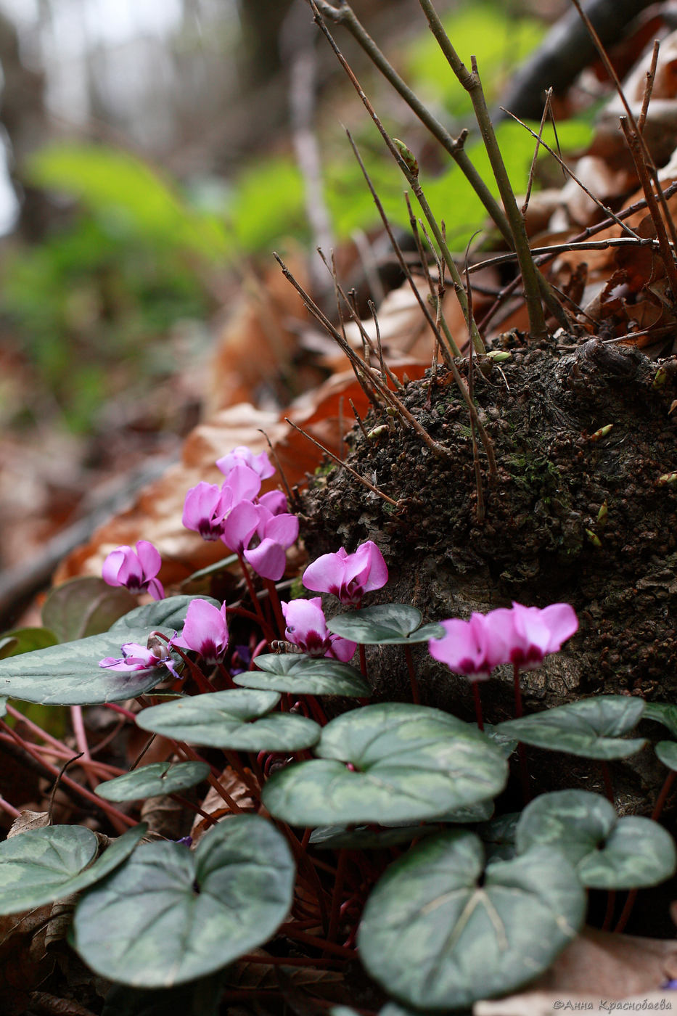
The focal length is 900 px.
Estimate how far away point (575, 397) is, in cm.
21.5
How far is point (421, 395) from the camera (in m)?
0.225
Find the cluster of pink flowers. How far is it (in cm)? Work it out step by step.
Position in the image: (503, 638)
Edge pixels: (431, 655), (577, 622)
Size in the image = sqrt((577 - 431)^2 + (655 - 622)^2) = 150 px
Real size ≈ 2.8 cm
Depth = focal length * real size / size in the image = 900 * 2.8 / 150 = 16.8 cm
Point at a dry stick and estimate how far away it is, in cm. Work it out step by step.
Position in the image: (435, 332)
Edge pixels: (350, 134), (493, 479)
Size in the image = sqrt((493 - 350)^2 + (479 - 134)^2) = 373 px
Real size ≈ 8.1 cm
Depth = focal length * real size / size in the image = 900 * 8.1 / 373 = 19.5 cm
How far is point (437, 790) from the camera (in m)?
0.153
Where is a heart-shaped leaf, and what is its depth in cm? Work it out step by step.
Position in the image: (388, 769)
Edge pixels: (264, 789), (500, 751)
Size in the image = sqrt((500 - 264)^2 + (789 - 751)^2) = 239 px
Real size ≈ 4.2 cm
Depth = focal length * real size / size in the image = 900 * 4.2 / 239 = 15.8 cm
